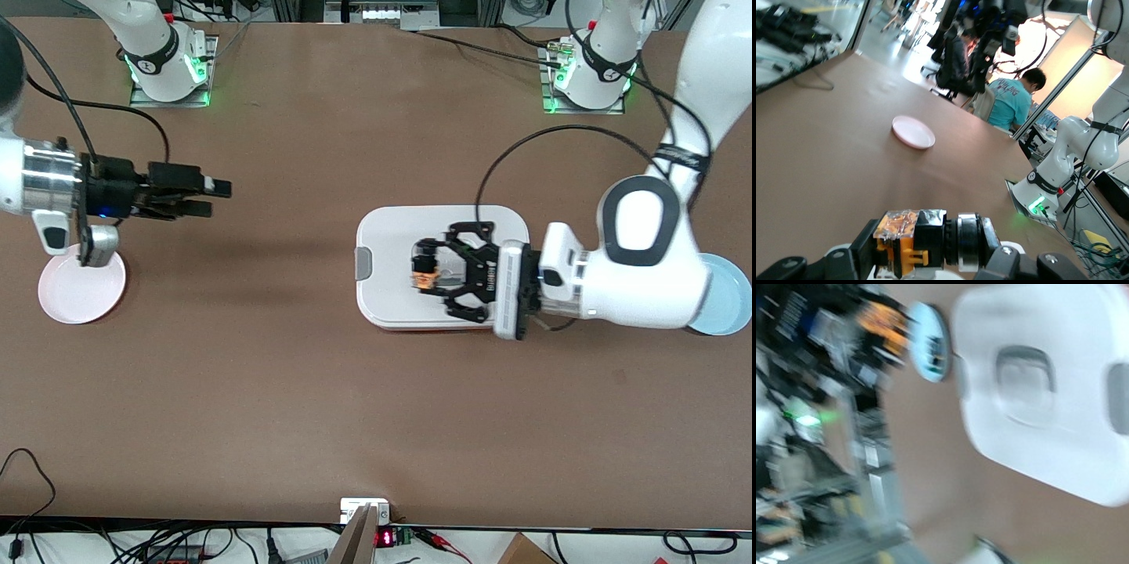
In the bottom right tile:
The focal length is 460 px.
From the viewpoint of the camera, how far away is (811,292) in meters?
0.422

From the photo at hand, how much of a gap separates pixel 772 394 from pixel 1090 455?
0.321 meters

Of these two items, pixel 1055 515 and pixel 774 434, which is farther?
pixel 1055 515

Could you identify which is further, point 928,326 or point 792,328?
point 928,326

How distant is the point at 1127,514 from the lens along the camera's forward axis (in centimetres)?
63.7

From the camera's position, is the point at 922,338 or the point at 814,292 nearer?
the point at 814,292

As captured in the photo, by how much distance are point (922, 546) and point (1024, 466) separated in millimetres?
1051

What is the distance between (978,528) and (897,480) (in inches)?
22.65

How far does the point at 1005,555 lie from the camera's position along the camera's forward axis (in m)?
1.026

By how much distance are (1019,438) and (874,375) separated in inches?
8.49

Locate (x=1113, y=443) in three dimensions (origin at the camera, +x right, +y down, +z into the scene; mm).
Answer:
(162, 19, 423)

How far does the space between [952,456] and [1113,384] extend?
76.9 centimetres

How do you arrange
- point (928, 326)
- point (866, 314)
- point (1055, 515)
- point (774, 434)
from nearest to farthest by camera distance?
point (866, 314) → point (774, 434) → point (1055, 515) → point (928, 326)

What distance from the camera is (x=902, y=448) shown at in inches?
58.72

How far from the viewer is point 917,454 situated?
54.74 inches

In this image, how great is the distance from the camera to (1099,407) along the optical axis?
1.403 feet

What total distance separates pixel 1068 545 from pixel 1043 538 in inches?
2.98

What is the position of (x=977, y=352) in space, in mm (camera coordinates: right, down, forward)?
(47, -92, 602)

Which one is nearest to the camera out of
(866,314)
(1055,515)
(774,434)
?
(866,314)

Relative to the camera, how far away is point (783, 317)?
424mm

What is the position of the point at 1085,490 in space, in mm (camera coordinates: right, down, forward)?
(151, 70, 475)

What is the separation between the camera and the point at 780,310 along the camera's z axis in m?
0.422

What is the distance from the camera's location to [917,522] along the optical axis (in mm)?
1540
